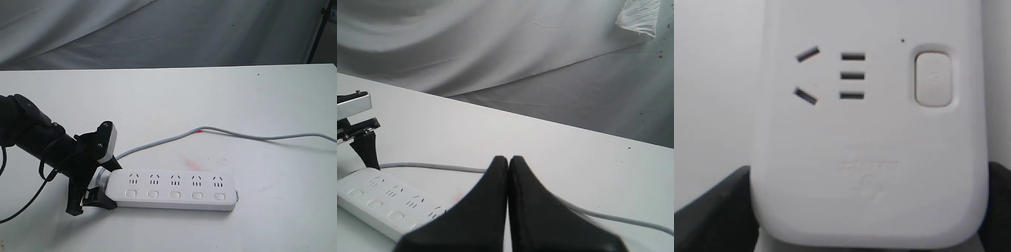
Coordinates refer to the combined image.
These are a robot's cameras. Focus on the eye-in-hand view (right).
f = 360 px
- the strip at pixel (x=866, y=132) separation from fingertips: 28 mm
